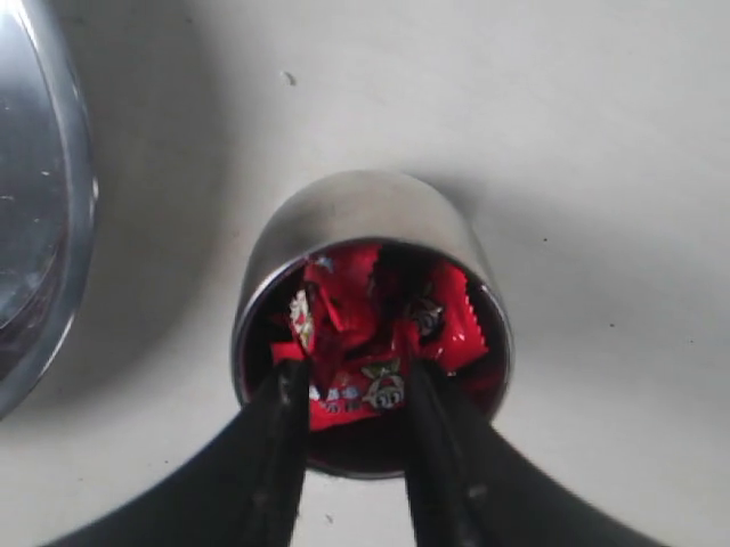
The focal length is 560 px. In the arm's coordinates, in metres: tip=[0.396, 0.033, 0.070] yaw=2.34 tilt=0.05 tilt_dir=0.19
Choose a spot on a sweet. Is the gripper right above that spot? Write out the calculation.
Sweet: at (348, 393)
Where the gripper would land: (362, 349)
Gap right in the image: about -0.003 m
Gap up in the image: about -0.012 m
Image right, in the arm's axes = (cos(yaw), sin(yaw)) = (cos(2.34), sin(2.34)) = (-0.696, 0.718)
Image up, in the arm's axes = (-sin(yaw), cos(yaw)) = (-0.718, -0.696)
Move = gap right * image right + gap up * image up = -0.003 * (-0.696, 0.718) + (-0.012) * (-0.718, -0.696) = (0.011, 0.006) m
New position = tip + move = (0.396, 0.033) + (0.011, 0.006) = (0.407, 0.039) m
Distance to move = sqrt(0.011^2 + 0.006^2) = 0.013 m
Lined up (within 0.02 m)? 0.013 < 0.02, so yes
